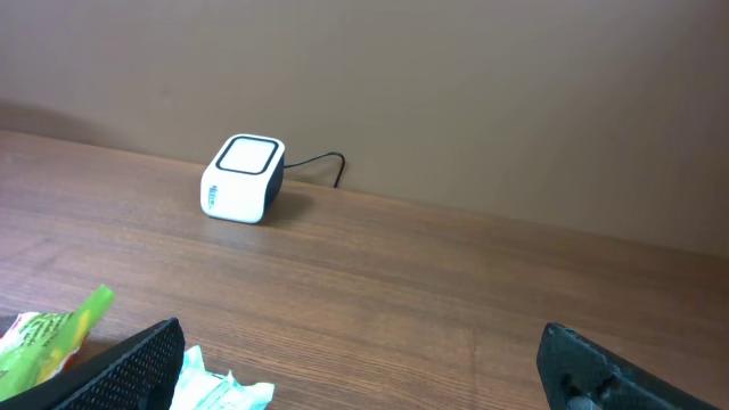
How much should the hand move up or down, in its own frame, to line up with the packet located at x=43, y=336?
12.7 cm down.
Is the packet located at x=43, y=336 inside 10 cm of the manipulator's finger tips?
No.
